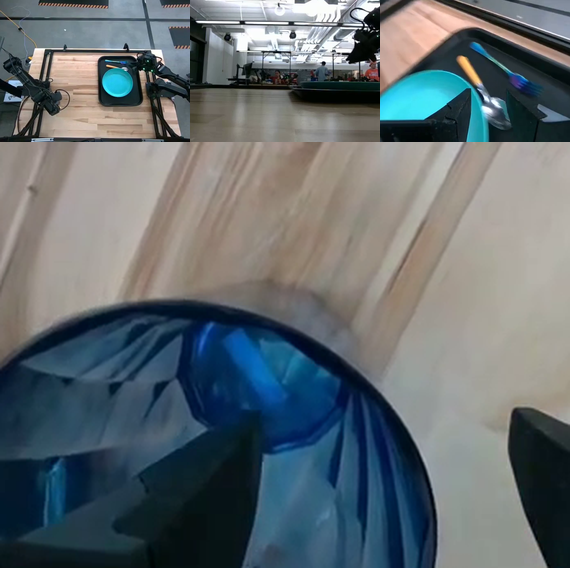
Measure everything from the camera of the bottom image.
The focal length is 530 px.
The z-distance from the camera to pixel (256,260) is 20cm.
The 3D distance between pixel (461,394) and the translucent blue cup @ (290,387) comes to 7cm.
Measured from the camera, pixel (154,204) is 20cm away.
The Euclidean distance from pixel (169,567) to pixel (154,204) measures 16cm.
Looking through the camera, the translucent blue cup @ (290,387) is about 21cm away.
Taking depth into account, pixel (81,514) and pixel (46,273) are 17cm apart.
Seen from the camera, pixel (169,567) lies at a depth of 6cm.
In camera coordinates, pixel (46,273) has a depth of 21cm.
